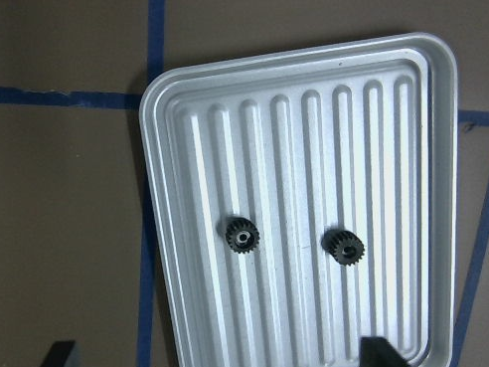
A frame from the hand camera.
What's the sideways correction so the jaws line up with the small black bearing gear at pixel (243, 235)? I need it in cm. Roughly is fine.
3 cm right
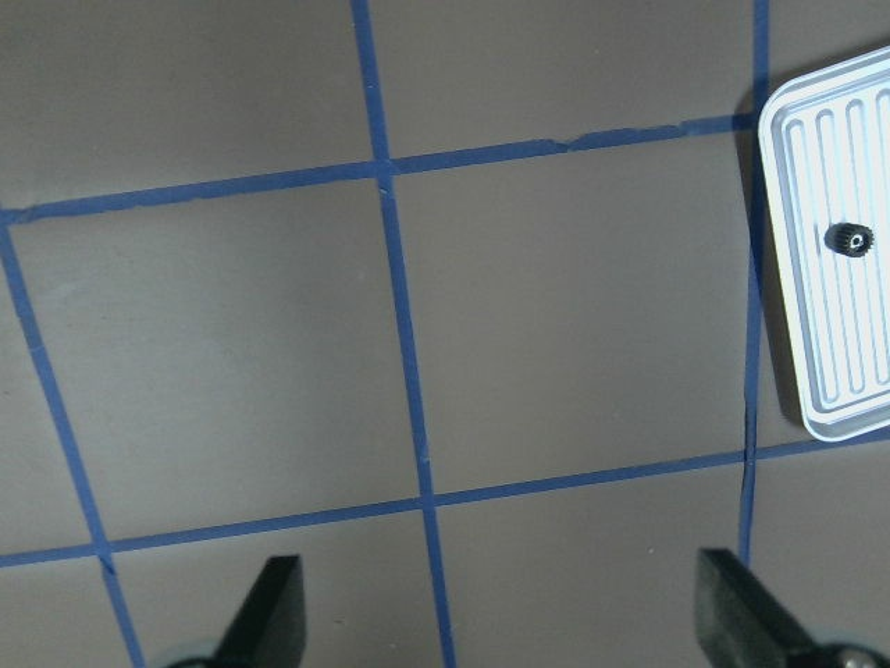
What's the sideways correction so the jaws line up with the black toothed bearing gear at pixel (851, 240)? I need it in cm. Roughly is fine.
25 cm right
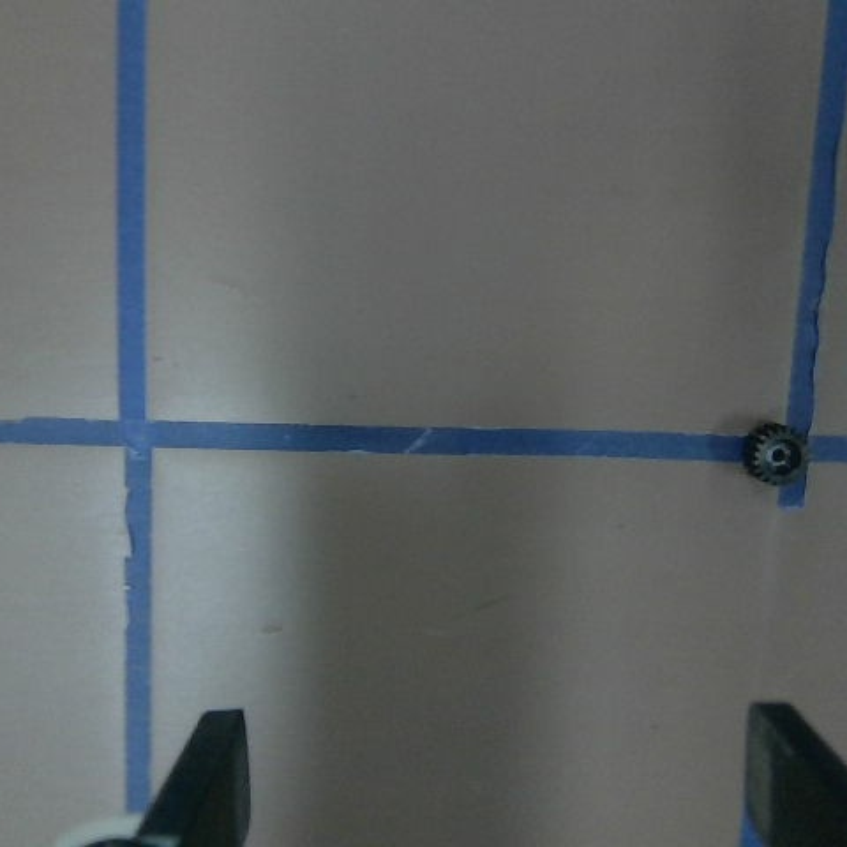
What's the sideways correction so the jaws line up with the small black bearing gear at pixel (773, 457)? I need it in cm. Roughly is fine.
11 cm right
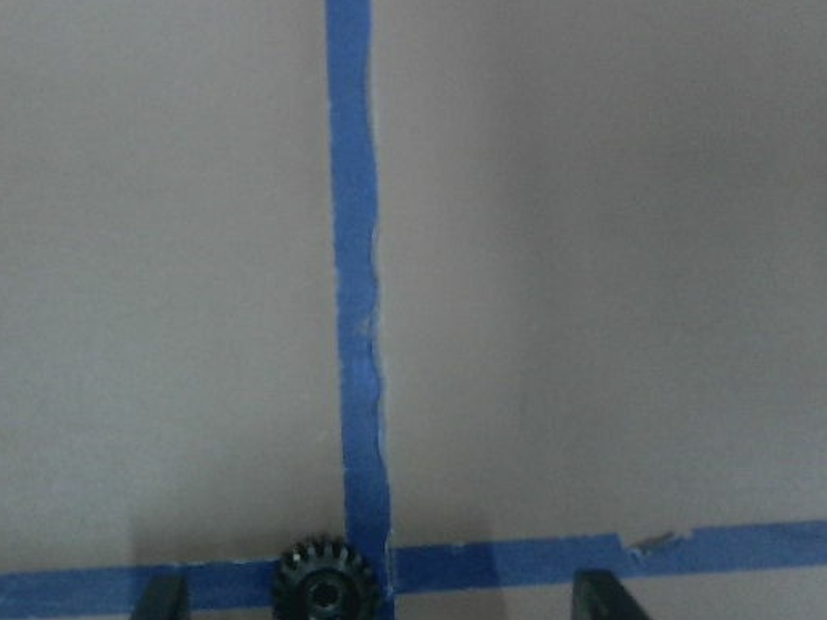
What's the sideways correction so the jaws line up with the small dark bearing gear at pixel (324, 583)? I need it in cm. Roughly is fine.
1 cm left
